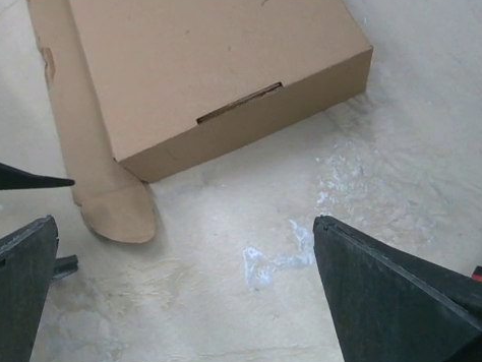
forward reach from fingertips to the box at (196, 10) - 20 cm
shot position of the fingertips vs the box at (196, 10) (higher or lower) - lower
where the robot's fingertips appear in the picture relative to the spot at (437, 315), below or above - above
